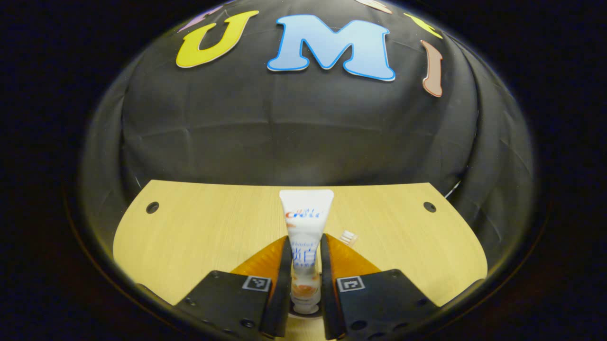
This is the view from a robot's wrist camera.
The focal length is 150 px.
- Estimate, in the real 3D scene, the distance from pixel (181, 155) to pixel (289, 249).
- 609 mm
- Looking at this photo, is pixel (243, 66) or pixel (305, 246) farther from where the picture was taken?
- pixel (243, 66)
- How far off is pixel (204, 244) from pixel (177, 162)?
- 453 mm
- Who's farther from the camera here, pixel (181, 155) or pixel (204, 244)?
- pixel (181, 155)
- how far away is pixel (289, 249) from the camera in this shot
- 113 mm
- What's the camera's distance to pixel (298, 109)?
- 417 mm
